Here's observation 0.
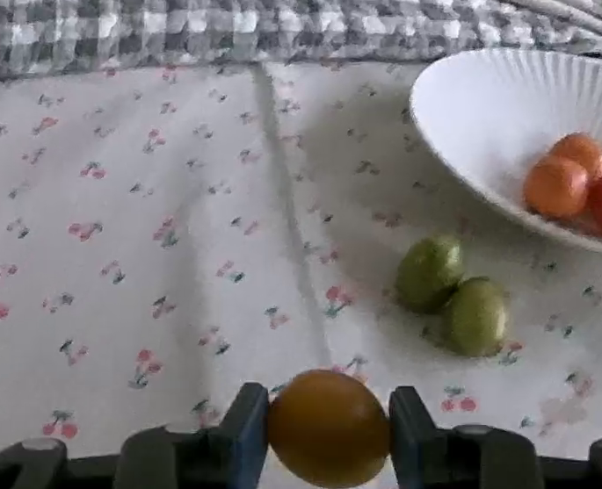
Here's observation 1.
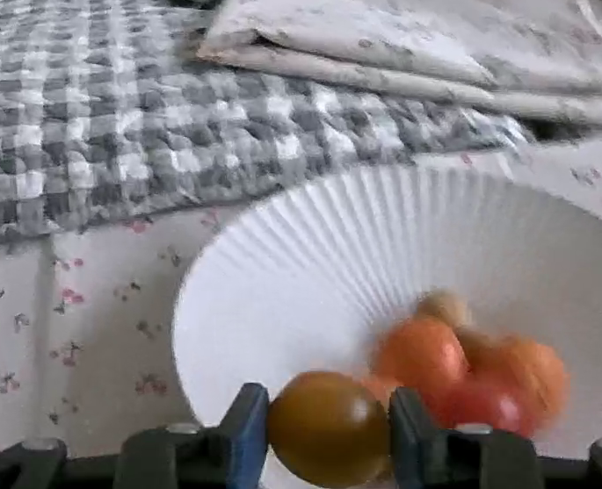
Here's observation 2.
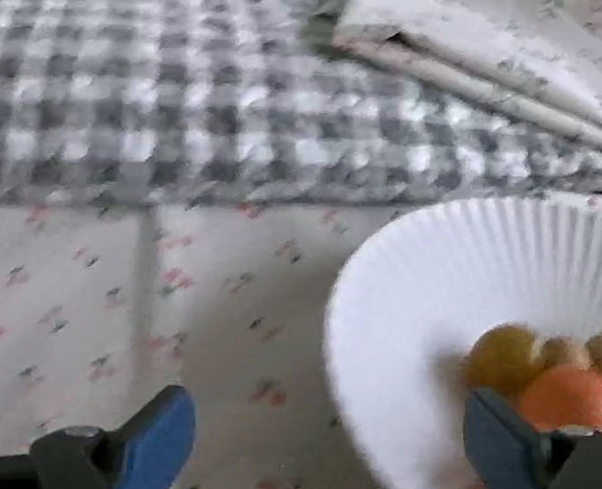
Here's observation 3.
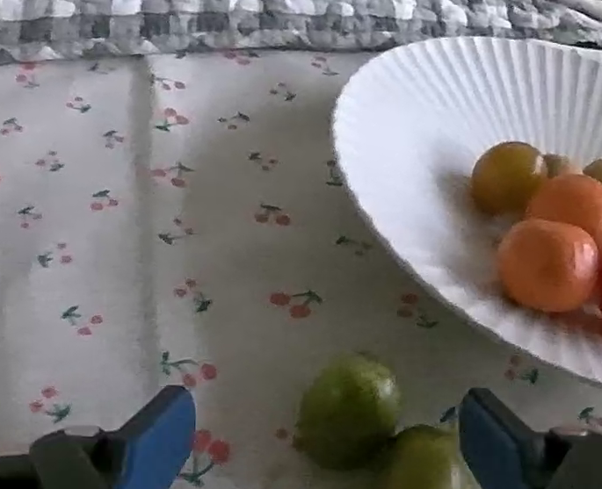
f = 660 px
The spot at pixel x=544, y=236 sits 196 mm from the camera.
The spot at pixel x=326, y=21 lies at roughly 340 mm from the camera.
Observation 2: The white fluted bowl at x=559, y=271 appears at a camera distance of 298 mm.
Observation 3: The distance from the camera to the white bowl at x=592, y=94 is 306 mm.
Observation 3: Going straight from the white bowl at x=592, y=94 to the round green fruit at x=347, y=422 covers 227 mm.
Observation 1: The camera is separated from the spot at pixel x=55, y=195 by 359 mm.
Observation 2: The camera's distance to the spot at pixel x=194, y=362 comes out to 262 mm.
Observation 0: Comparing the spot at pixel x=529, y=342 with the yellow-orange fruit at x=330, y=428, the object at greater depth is the spot at pixel x=529, y=342.
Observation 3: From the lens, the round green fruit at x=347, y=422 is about 174 mm away.
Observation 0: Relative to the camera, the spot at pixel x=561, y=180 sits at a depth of 294 mm.
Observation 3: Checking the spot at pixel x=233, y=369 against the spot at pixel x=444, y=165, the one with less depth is the spot at pixel x=233, y=369.
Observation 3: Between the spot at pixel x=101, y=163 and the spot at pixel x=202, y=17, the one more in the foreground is the spot at pixel x=101, y=163.
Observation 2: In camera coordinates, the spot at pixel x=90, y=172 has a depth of 327 mm.
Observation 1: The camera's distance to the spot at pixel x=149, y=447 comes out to 96 mm.
